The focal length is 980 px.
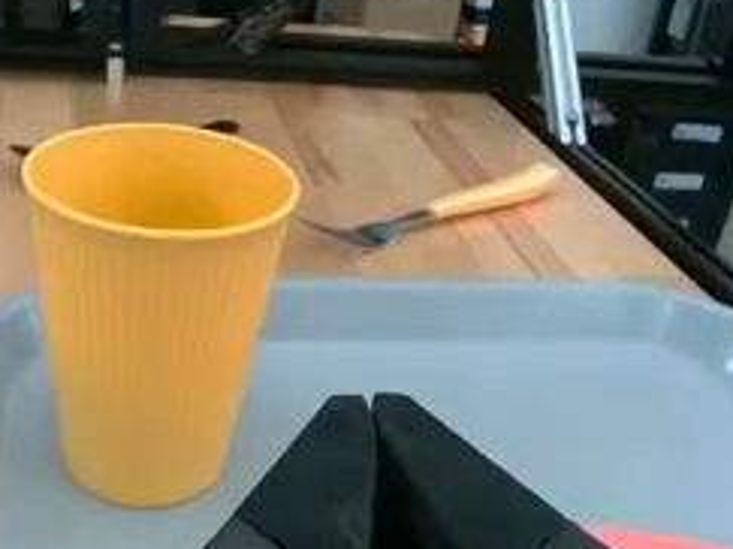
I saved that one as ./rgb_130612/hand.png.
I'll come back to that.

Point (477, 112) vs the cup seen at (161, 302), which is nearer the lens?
the cup seen at (161, 302)
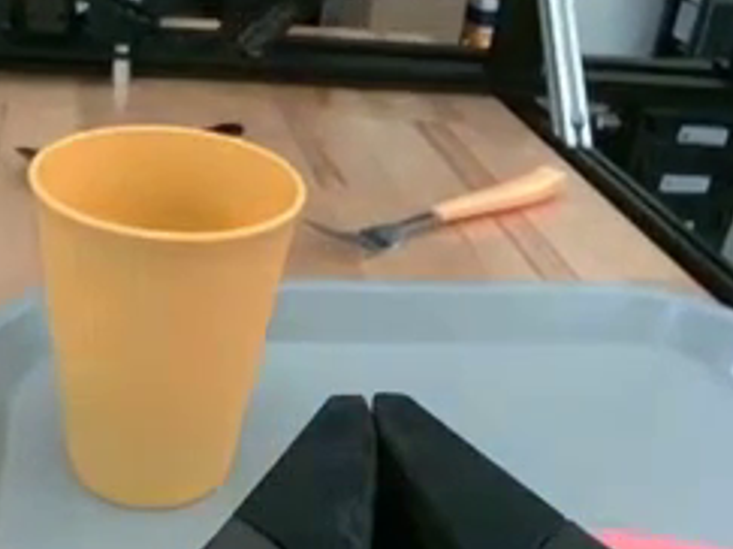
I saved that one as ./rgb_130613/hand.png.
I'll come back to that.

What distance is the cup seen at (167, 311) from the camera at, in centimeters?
27.2 centimetres
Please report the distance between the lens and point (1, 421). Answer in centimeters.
33.4 centimetres
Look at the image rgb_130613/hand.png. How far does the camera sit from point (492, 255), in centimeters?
53.9 centimetres
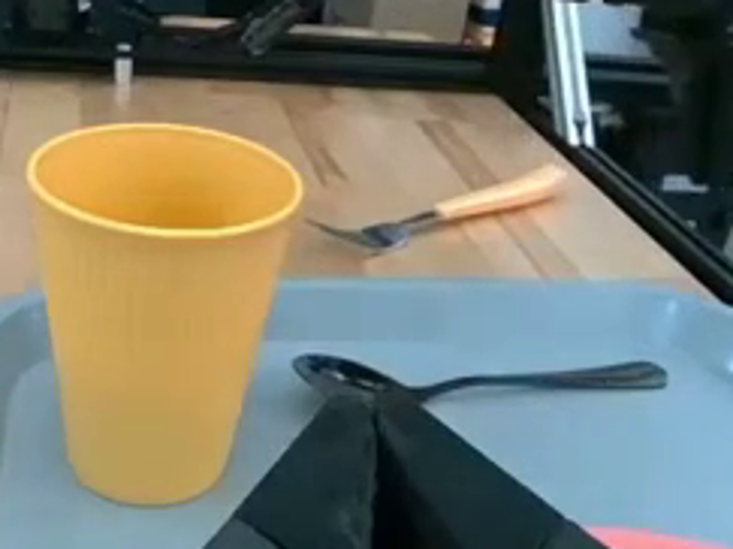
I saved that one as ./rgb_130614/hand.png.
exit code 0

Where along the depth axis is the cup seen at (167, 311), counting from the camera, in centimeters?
27.2 centimetres
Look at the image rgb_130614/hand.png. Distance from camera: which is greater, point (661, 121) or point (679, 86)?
point (661, 121)
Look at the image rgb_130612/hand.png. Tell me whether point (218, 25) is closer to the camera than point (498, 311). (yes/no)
no
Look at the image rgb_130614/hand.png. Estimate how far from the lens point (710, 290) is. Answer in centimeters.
54.5 centimetres
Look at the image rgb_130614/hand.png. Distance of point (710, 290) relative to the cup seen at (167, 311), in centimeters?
36.4 centimetres
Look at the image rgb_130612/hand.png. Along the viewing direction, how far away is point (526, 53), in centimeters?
78.5 centimetres
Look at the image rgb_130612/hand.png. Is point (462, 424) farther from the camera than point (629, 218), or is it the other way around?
point (629, 218)
